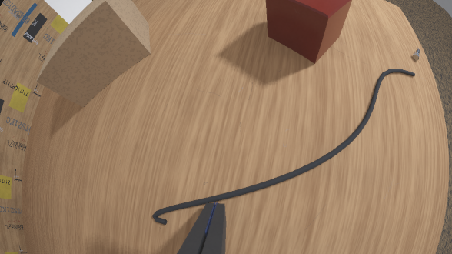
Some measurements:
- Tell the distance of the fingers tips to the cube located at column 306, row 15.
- 15.7 centimetres
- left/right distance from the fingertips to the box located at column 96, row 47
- 14.4 centimetres left
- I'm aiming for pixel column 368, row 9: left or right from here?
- Right
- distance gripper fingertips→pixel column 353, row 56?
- 18.9 centimetres
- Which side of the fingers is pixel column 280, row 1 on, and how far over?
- 4.7 centimetres right
